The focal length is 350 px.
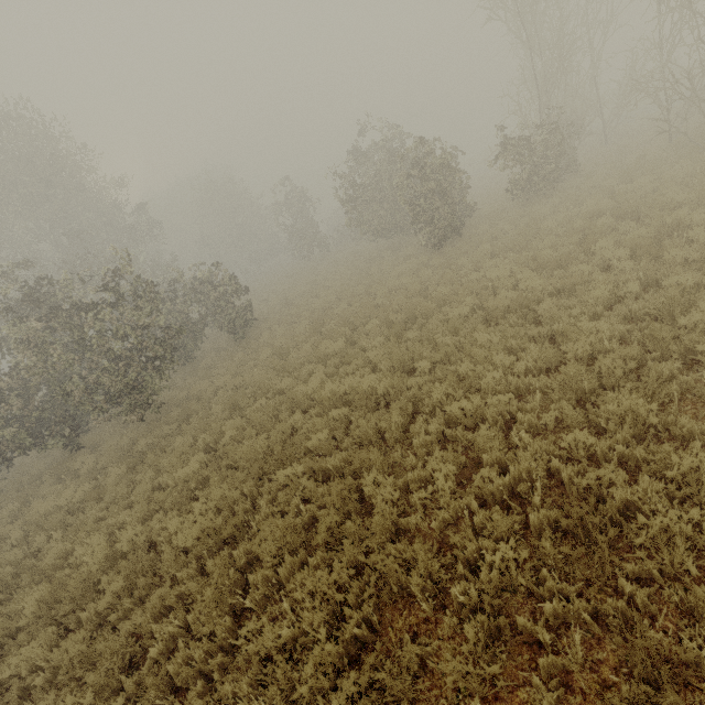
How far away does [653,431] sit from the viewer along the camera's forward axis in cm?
457

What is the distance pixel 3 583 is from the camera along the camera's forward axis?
301 inches

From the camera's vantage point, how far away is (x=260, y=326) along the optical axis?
18.1 metres

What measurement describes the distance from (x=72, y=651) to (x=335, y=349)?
8.24m

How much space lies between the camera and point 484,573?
3.92m

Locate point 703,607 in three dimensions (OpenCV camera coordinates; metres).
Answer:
(3.02, 2.19, 3.03)

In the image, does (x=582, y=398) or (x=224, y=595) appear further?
(x=582, y=398)

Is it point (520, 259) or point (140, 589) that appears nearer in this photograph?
point (140, 589)

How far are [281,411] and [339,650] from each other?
21.2ft

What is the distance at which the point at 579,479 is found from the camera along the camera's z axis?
428cm

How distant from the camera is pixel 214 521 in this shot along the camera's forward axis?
6270 mm

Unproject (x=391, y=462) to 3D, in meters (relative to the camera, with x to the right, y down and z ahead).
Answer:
(0.67, 1.87, 6.02)

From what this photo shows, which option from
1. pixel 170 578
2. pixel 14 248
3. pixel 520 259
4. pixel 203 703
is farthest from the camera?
pixel 14 248

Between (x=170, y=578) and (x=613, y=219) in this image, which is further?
(x=613, y=219)

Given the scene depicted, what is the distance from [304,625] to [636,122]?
34.6 m

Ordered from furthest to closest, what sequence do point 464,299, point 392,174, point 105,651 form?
point 392,174
point 464,299
point 105,651

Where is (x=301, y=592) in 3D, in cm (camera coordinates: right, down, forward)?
(-69, 323, 475)

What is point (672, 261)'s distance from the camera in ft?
24.8

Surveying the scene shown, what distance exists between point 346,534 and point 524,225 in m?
13.8

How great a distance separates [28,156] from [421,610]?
91.8 feet

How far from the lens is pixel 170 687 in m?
4.60

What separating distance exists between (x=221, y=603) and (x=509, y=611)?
363cm

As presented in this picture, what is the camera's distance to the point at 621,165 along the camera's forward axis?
54.4ft
